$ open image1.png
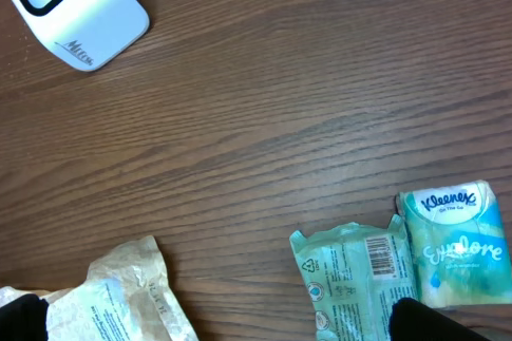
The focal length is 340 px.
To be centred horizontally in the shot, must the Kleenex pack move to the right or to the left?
Left.
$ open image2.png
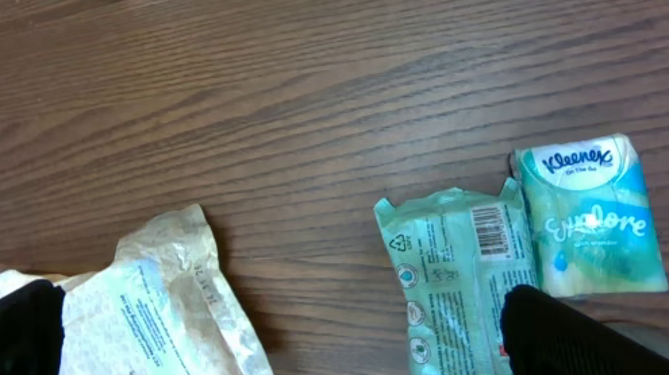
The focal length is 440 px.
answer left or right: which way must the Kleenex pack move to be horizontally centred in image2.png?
Left.
